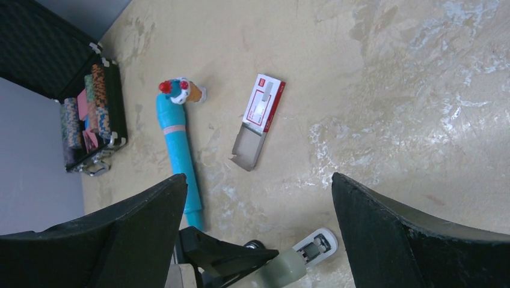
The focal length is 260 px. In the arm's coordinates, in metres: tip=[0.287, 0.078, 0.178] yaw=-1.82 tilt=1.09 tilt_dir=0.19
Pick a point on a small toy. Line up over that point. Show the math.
Small toy: at (183, 92)
Going straight down, the gripper lands at: (356, 186)
Offset right in the image ≈ -0.220 m
Offset up in the image ≈ 0.133 m
Image right, in the arm's axes = (cos(yaw), sin(yaw)) = (cos(-1.82), sin(-1.82)) = (-0.247, -0.969)
Image up, in the arm's axes = (-sin(yaw), cos(yaw)) = (0.969, -0.247)
Move = offset right * image right + offset up * image up = -0.220 * (-0.247, -0.969) + 0.133 * (0.969, -0.247) = (0.183, 0.180) m
Goal = tip + move = (0.287, 0.078) + (0.183, 0.180) = (0.470, 0.258) m
Distance to move = sqrt(0.183^2 + 0.180^2) = 0.257 m
Lined up already (within 0.02 m)? 0.257 >= 0.02, so no
